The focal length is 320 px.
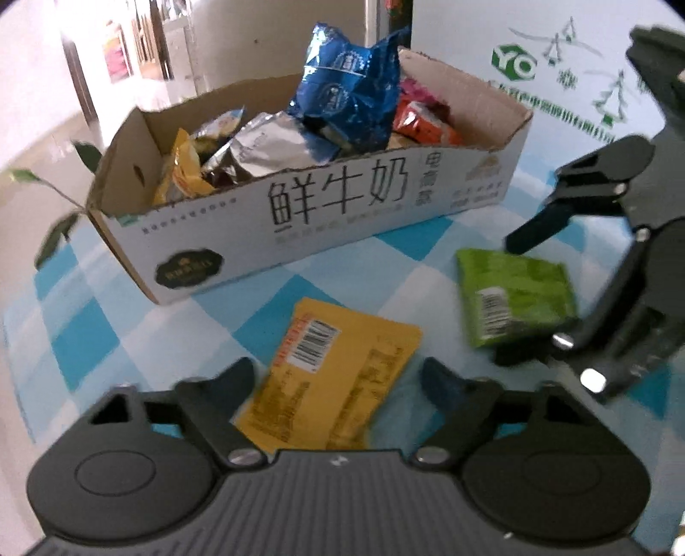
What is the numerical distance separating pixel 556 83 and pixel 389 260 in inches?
15.07

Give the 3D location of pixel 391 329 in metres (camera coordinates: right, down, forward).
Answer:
(0.026, 0.021, 0.155)

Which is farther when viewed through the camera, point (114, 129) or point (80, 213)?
point (114, 129)

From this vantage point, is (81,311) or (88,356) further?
(81,311)

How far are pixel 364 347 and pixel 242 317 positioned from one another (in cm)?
7.4

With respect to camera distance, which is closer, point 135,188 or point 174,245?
point 174,245

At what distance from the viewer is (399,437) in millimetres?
136

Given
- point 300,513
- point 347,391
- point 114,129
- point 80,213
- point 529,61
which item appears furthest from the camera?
point 114,129

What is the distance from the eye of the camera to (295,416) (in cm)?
13.2

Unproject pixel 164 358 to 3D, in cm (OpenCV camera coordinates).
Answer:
(-10.1, 4.1, 16.1)

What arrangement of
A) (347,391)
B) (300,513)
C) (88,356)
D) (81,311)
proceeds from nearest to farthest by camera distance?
(300,513), (347,391), (88,356), (81,311)

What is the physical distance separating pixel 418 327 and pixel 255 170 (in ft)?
0.411

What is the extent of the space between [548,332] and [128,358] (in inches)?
8.98

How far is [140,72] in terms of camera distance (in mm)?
2022

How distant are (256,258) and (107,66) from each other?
4342mm

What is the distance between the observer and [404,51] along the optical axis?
0.878 feet

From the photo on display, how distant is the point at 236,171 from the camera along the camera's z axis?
0.175 m

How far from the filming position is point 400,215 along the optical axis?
203mm

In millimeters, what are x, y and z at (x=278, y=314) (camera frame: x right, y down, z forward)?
(-34, 16, 177)

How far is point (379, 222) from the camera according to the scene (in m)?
0.201

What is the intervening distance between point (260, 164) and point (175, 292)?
9.2 centimetres

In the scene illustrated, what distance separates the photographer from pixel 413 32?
0.382 m

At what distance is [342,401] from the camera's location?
13.4 centimetres
